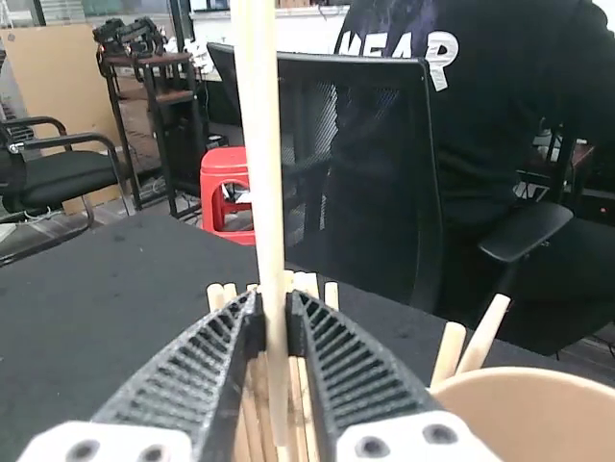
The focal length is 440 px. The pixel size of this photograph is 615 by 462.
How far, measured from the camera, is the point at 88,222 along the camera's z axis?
6.871 feet

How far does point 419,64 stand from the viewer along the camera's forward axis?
19.44 inches

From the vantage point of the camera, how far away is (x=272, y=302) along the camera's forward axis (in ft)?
0.416

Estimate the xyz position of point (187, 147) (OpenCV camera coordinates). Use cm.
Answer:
(-59.5, -40.2, 227.7)

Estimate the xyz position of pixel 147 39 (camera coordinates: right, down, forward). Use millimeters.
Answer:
(-712, -852, 2021)

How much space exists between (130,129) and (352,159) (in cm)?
205.6

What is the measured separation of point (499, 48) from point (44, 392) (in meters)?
0.617

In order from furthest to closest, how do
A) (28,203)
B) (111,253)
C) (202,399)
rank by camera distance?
(28,203) > (111,253) > (202,399)

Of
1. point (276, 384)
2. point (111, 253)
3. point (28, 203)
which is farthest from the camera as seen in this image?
point (28, 203)

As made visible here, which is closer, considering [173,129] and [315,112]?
[315,112]

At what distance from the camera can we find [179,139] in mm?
2266

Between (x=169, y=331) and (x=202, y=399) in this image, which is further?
(x=169, y=331)

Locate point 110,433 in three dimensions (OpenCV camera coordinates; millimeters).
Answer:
(-33, 36, 75)

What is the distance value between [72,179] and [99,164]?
13.3 cm

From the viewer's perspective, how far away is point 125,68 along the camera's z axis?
2.159 meters

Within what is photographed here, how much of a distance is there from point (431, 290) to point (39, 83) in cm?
206.9

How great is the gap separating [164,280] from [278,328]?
0.382 m

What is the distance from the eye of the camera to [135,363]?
1.245ft

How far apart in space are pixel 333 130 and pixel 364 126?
0.054m

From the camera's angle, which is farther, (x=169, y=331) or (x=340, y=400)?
(x=169, y=331)

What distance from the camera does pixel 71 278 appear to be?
1.625 feet

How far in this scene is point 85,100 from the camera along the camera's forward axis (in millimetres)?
2189

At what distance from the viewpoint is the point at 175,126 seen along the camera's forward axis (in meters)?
2.240
